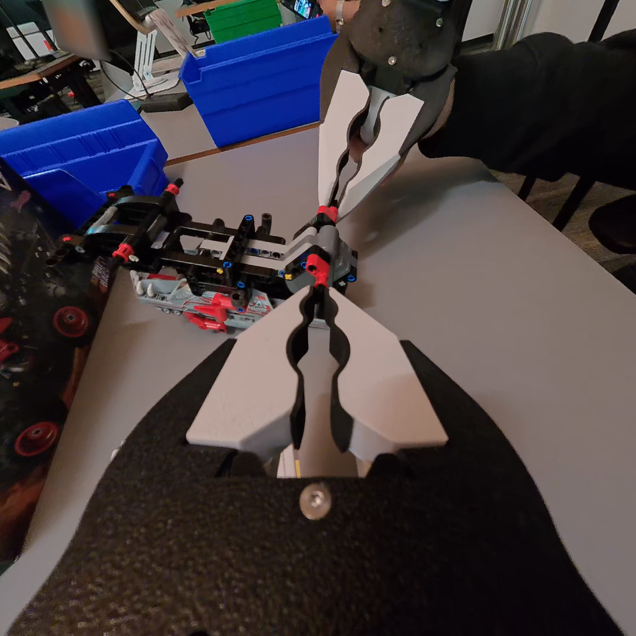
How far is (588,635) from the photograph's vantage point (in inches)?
1.53

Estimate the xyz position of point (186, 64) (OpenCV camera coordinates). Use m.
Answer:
(-0.224, -0.431, 0.453)

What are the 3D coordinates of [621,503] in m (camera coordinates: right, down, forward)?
(0.149, 0.091, 0.131)

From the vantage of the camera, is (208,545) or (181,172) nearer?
(208,545)

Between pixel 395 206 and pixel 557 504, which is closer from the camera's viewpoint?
pixel 557 504

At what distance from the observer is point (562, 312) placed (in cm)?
19.3

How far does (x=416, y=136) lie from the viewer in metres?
0.186

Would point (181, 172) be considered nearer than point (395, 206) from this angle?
No

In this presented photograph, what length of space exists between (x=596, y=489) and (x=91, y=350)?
0.372m

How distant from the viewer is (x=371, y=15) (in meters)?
0.185

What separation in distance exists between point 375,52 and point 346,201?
0.333 feet

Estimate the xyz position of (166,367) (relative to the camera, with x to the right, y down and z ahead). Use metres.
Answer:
(-0.126, 0.041, 0.222)

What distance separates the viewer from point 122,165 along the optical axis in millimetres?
417

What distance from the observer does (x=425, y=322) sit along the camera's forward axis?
20.7cm

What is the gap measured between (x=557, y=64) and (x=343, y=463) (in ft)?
1.182

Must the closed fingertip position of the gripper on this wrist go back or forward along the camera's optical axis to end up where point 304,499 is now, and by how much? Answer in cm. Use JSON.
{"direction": "back", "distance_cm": 10.2}

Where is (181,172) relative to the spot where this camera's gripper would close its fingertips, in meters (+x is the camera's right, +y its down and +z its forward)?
(-0.227, -0.229, 0.293)

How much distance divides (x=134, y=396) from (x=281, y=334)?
0.596 feet

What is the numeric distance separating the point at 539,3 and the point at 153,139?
376.5 centimetres

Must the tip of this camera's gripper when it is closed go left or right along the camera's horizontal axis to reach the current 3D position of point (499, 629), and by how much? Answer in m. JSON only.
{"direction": "right", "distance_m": 0.025}

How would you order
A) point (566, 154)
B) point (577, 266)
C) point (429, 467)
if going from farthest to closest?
point (566, 154) → point (577, 266) → point (429, 467)

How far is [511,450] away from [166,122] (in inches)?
33.24

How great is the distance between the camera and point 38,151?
39.0 cm

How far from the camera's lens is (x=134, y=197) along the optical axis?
182 mm

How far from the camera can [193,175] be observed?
430 millimetres

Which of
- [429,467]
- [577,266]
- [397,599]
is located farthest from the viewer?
[577,266]

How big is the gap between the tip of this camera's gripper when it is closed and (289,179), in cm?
28.6
